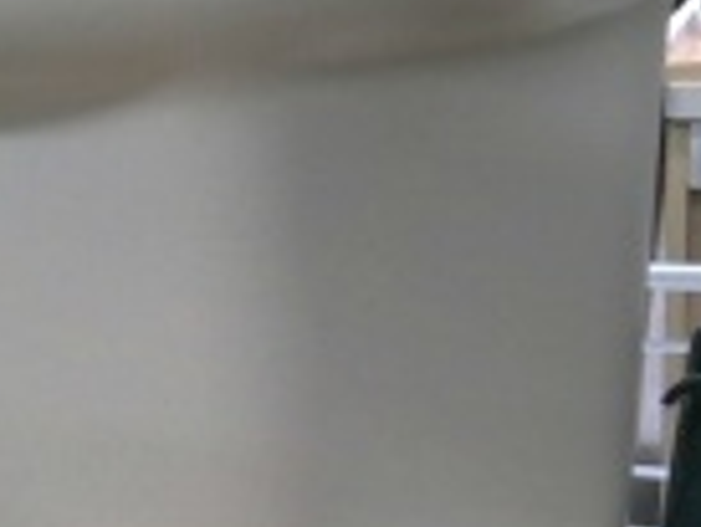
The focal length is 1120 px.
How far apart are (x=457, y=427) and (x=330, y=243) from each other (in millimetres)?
19

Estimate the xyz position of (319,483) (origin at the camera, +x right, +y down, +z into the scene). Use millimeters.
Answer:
(-3, 17, 84)

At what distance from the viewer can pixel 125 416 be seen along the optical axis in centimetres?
8.1

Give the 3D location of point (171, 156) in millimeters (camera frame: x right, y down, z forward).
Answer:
(-12, -7, 74)

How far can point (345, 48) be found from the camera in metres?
0.07

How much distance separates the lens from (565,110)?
0.274 ft

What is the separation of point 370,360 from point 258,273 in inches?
0.43

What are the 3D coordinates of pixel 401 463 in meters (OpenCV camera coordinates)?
(0.004, 0.015, 0.086)

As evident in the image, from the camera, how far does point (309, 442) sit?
3.27 inches

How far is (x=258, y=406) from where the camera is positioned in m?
0.08

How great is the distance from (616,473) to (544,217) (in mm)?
30

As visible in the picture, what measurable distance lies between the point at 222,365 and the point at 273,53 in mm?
23

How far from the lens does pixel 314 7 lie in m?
0.07

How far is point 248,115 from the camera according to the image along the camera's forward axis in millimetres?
74

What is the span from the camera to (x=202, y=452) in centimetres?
8.2

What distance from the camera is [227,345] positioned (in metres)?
0.08
